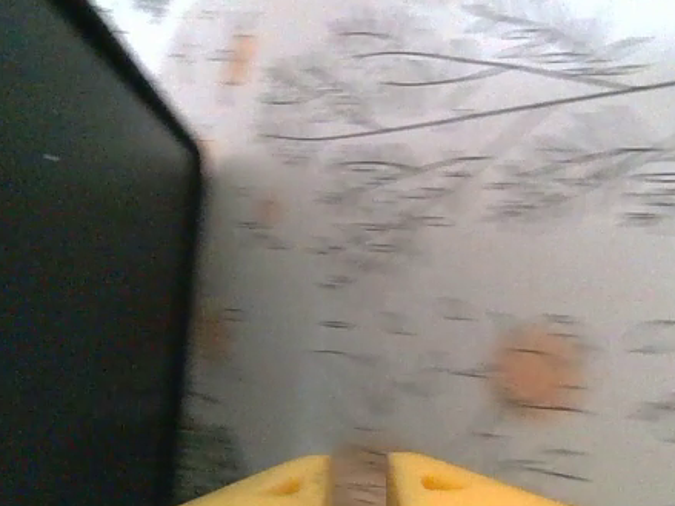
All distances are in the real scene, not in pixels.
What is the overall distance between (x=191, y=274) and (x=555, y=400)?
117 millimetres

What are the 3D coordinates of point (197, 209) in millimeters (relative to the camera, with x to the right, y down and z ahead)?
(-44, -13, 189)

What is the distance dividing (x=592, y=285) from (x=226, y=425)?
0.11 m

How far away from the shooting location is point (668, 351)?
0.10 m

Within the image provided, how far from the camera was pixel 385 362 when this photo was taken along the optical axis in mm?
135

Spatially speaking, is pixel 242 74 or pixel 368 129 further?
pixel 242 74

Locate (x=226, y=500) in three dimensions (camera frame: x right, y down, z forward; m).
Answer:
(-0.014, 0.031, 0.075)

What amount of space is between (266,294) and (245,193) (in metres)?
0.03

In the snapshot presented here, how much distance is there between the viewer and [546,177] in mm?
114

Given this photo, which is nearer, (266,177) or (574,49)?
(574,49)

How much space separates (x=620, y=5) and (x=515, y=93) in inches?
0.95

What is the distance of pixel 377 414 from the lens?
5.30 inches

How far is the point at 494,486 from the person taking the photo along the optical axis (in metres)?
0.08

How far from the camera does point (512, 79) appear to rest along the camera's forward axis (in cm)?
12.2

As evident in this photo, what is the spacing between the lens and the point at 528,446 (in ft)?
0.36

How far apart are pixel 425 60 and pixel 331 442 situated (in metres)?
0.09

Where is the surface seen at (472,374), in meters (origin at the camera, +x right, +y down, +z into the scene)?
(0.027, 0.024, 0.119)

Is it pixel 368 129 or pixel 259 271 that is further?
pixel 259 271

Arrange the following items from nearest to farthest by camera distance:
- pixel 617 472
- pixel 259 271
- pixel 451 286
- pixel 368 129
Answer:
pixel 617 472
pixel 451 286
pixel 368 129
pixel 259 271

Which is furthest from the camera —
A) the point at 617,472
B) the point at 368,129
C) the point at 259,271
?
the point at 259,271

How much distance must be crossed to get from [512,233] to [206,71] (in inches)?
5.16

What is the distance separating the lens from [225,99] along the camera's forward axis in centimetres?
19.4

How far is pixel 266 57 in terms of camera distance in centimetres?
18.2
